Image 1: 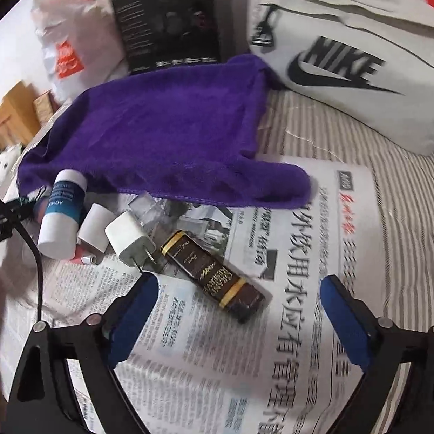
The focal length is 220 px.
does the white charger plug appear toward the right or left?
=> left
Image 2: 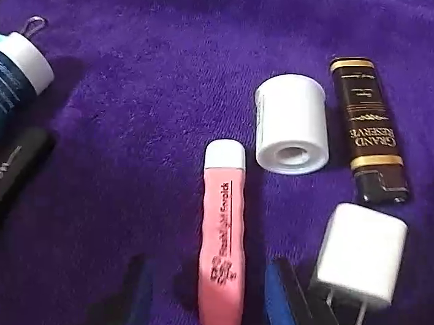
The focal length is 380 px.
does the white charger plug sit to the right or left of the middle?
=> right
